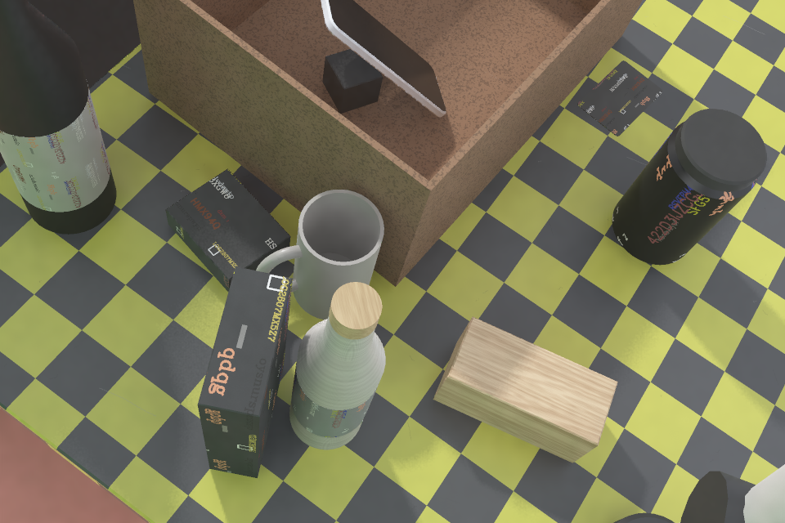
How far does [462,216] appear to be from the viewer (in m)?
0.81

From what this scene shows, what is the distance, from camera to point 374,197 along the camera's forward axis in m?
0.68

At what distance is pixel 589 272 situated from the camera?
809 millimetres

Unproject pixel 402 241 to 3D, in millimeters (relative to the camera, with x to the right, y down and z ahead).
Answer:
(8, -16, 704)

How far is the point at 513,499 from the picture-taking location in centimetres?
70.7

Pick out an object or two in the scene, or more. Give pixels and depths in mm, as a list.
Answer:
- jar (689, 185): 706 mm
- bottle (338, 369): 557 mm

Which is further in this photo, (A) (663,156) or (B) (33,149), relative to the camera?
(A) (663,156)

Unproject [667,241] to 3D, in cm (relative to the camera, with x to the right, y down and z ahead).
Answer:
(24.5, -1.8, 77.6)

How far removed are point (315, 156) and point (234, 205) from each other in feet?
0.33

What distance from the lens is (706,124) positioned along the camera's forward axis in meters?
0.71

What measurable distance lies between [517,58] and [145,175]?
0.39 meters

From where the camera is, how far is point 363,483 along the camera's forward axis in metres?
0.69

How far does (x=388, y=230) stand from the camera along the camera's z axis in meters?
0.71

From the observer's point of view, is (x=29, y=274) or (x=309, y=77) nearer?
(x=29, y=274)

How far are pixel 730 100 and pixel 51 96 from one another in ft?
2.23

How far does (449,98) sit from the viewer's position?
2.850 feet

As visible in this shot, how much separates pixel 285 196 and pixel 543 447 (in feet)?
1.03

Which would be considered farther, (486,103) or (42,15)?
(486,103)
